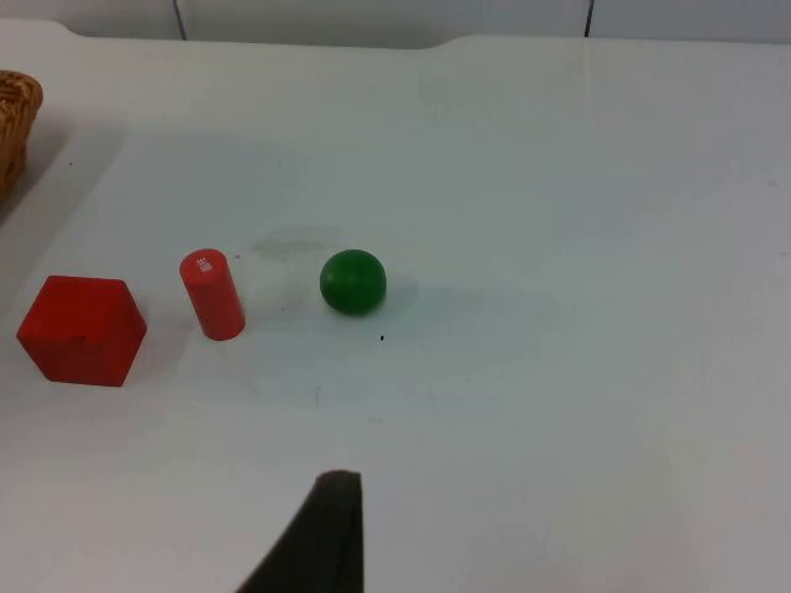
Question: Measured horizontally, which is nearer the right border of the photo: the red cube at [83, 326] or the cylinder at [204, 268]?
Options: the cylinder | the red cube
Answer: the cylinder

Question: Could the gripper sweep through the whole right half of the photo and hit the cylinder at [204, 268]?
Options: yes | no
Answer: no

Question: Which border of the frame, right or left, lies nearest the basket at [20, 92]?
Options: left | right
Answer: left

